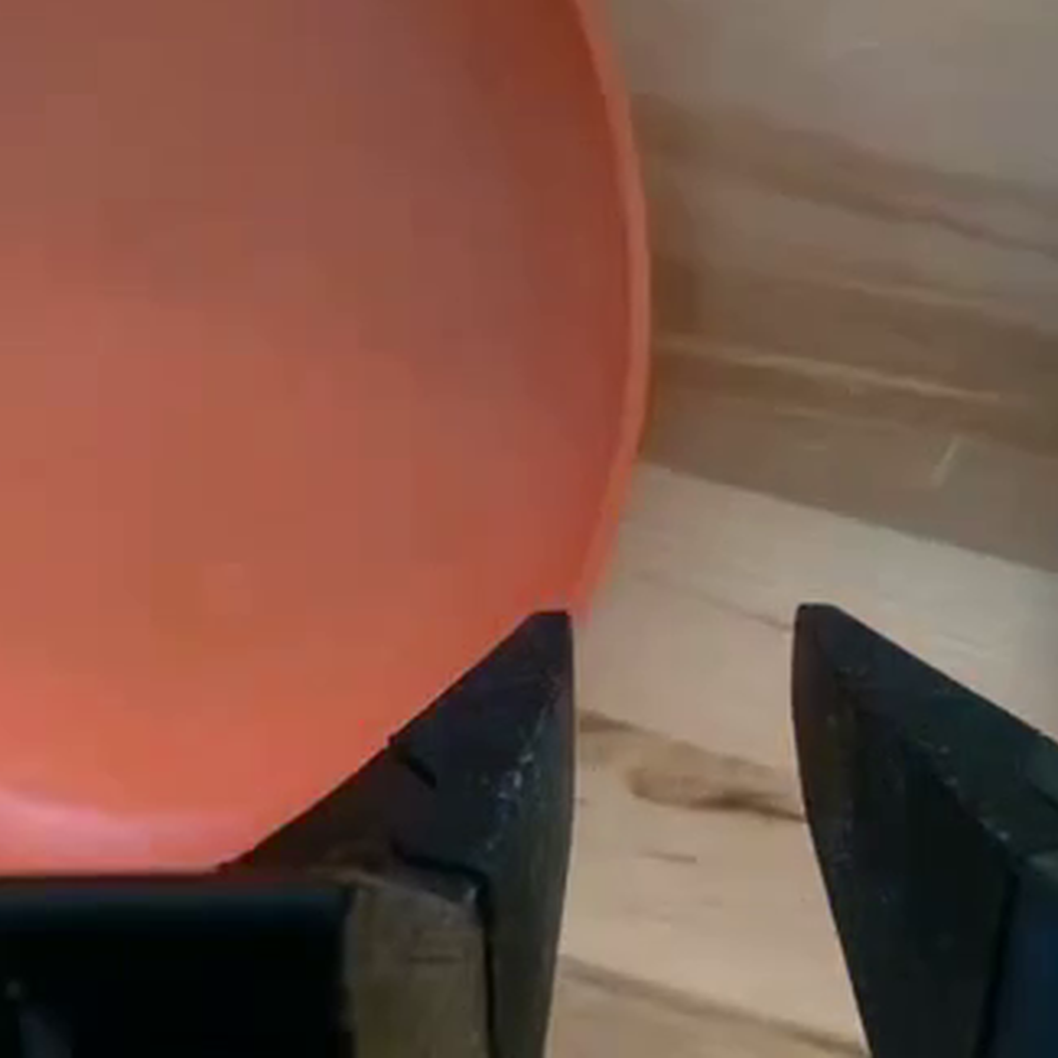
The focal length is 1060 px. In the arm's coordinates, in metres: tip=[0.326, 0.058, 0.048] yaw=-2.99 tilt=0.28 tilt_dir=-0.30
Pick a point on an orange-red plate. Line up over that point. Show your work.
Orange-red plate: pixel (86, 249)
Spot straight below the gripper: (751, 505)
Gap right in the picture ~ -0.109 m
Gap up in the picture ~ 0.039 m
Picture right, in the arm's axes = (cos(yaw), sin(yaw)) = (cos(-2.99), sin(-2.99)) = (-0.989, -0.151)
Picture up, in the arm's axes = (-sin(yaw), cos(yaw)) = (0.151, -0.989)
Move = gap right * picture right + gap up * picture up = -0.109 * (-0.989, -0.151) + 0.039 * (0.151, -0.989) = (0.114, -0.022) m
Goal = tip + move = (0.326, 0.058) + (0.114, -0.022) = (0.440, 0.036) m
Distance to move = sqrt(0.114**2 + (-0.022)**2) = 0.116 m
Lined up before moving (within 0.02 m)? 0.116 >= 0.02, so no
